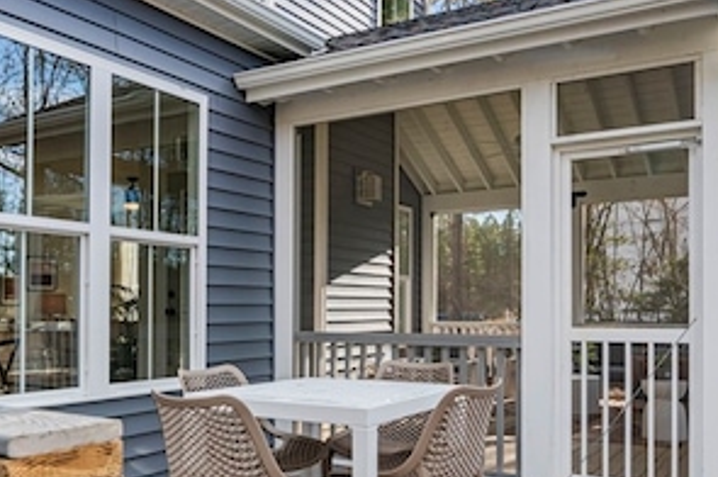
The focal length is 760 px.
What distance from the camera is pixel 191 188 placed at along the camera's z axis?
204 inches

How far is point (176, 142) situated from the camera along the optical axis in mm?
5096

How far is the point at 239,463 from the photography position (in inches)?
103

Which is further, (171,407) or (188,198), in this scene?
(188,198)

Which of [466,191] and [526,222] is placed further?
[466,191]

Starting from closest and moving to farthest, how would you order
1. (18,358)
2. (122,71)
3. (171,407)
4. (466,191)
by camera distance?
(171,407), (18,358), (122,71), (466,191)

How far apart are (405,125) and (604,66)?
4.14 m

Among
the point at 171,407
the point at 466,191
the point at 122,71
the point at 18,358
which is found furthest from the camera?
the point at 466,191

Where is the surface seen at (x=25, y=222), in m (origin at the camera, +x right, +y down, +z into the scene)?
(-1.74, -0.07, 4.06)

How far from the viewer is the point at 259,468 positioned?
261 centimetres

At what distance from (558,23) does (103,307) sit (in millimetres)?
3119

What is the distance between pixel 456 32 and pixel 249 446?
309cm

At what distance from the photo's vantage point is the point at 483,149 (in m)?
8.08

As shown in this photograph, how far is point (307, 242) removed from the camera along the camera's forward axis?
6553 millimetres

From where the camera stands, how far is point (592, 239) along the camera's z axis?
15.3 feet

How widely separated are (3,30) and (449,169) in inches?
221

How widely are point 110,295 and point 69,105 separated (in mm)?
1101

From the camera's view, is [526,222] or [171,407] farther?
[526,222]

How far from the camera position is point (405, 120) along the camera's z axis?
28.1ft

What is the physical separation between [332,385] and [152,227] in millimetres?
1835

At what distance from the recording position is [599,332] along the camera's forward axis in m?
4.59

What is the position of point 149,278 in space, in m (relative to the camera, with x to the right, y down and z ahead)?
(-1.31, 0.26, 4.83)

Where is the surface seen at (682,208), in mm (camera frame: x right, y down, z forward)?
(1932, -176, 4456)
